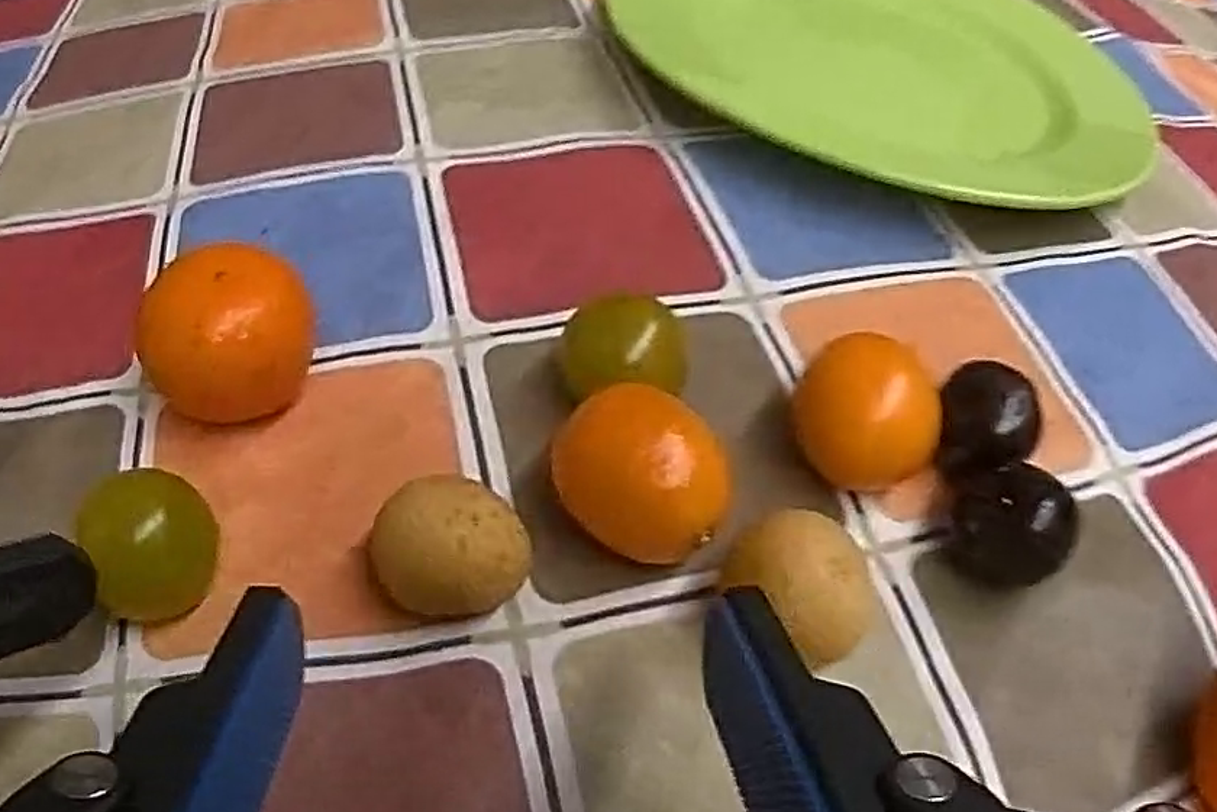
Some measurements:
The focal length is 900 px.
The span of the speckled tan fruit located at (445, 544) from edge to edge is 3 cm.
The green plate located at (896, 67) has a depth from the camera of 31 cm.
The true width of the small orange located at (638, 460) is 3 cm.
